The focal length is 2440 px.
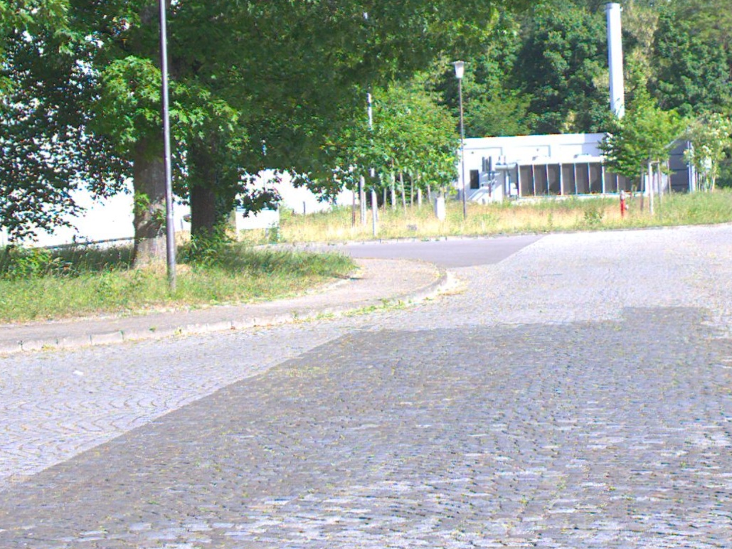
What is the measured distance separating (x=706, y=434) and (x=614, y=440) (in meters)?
0.61

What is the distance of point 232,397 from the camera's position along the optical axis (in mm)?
17814

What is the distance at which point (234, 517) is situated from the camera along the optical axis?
11.2 m

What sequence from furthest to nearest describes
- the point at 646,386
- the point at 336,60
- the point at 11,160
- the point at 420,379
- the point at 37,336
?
the point at 336,60, the point at 11,160, the point at 37,336, the point at 420,379, the point at 646,386

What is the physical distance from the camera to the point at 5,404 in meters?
17.7

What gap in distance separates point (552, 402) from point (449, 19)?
2004cm

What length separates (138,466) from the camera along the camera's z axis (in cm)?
1341

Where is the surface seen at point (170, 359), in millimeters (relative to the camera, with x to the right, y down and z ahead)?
(-1820, 786, 22738)

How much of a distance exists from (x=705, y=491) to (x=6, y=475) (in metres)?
3.86

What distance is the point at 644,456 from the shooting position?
13.2m

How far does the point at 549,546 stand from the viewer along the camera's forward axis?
1001 centimetres

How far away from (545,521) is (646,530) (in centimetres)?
50

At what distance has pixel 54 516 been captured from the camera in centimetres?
1140

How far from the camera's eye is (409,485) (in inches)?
480

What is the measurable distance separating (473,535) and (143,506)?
192cm

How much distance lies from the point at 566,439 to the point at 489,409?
6.23 feet

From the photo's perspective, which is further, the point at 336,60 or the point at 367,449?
the point at 336,60

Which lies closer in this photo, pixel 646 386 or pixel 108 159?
pixel 646 386

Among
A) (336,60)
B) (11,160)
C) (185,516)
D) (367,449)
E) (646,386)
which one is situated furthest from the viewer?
(336,60)

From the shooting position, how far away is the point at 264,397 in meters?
17.7

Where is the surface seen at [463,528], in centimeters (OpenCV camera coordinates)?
(43, 111, 1073)

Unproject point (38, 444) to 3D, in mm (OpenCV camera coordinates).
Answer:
(-1979, 1020, 14755)

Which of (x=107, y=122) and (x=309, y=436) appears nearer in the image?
(x=309, y=436)
